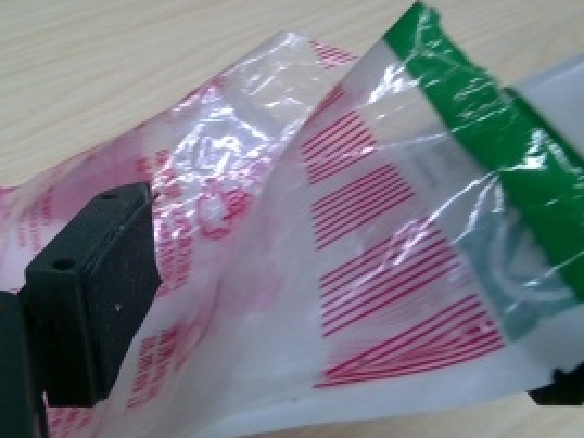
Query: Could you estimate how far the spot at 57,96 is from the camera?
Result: The estimated depth of the spot at 57,96 from the camera is 26.8 cm.
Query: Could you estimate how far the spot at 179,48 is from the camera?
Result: The estimated depth of the spot at 179,48 from the camera is 29.9 cm.
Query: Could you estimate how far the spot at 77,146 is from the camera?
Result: The estimated depth of the spot at 77,146 from the camera is 24.4 cm.
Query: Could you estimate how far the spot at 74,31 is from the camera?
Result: The estimated depth of the spot at 74,31 from the camera is 30.7 cm.
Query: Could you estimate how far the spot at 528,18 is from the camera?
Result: The estimated depth of the spot at 528,18 from the camera is 32.8 cm.
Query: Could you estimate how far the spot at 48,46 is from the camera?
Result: The estimated depth of the spot at 48,46 from the camera is 29.7 cm.
